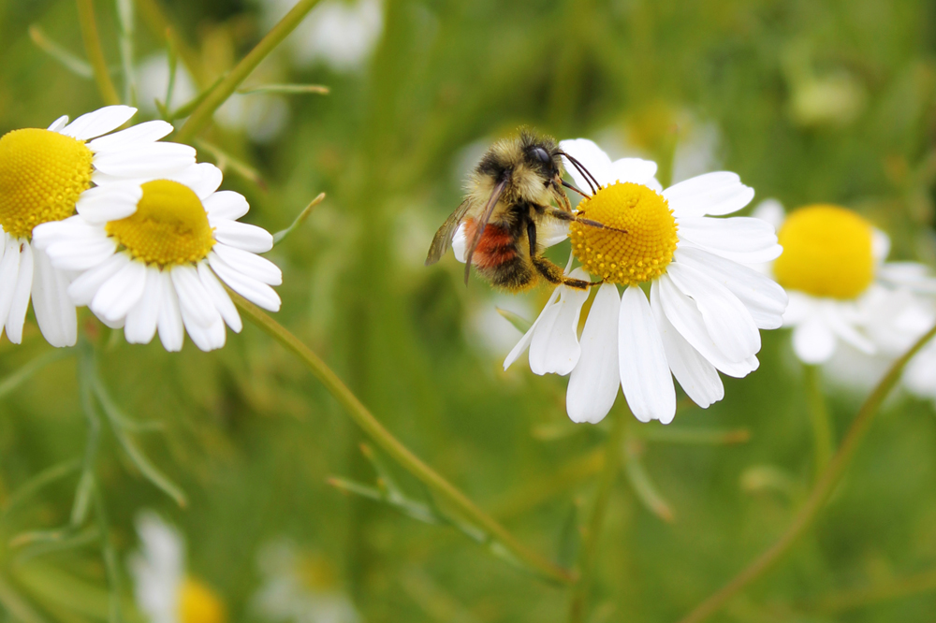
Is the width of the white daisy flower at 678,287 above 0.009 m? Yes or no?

yes

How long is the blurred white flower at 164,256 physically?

0.018 m end to end.

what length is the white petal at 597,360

Probably 0.010 m.

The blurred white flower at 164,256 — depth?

Its depth is about 0.091 m.

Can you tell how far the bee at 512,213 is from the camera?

0.107 m or so.

